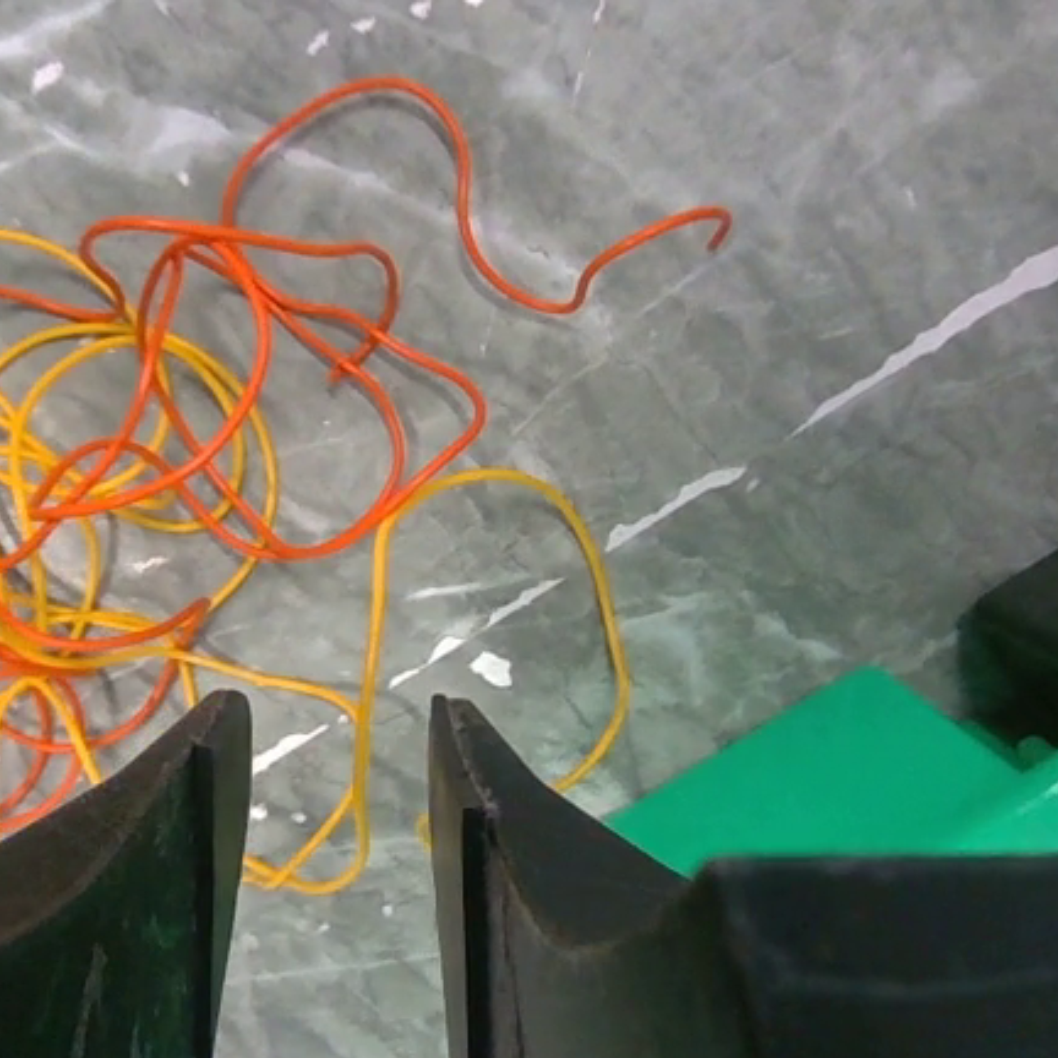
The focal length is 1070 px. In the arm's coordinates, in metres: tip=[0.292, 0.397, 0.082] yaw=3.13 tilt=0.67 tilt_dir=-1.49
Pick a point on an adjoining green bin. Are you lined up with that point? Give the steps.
Adjoining green bin: pixel (860, 777)
Where the gripper would land, going straight down: (380, 603)
Error right in the image ≈ 0.083 m
Error up in the image ≈ -0.020 m
Image right, in the arm's axes = (cos(yaw), sin(yaw)) = (cos(3.13), sin(3.13)) = (-1.000, 0.012)
Image up, in the arm's axes = (-sin(yaw), cos(yaw)) = (-0.012, -1.000)
Move = error right × image right + error up × image up = 0.083 × (-1.000, 0.012) + (-0.020) × (-0.012, -1.000) = (-0.083, 0.021) m
New position = tip + move = (0.292, 0.397) + (-0.083, 0.021) = (0.209, 0.418) m
Distance to move = √((-0.083)² + 0.021²) = 0.086 m
Lined up (within 0.02 m)? 0.086 ≥ 0.02, so no
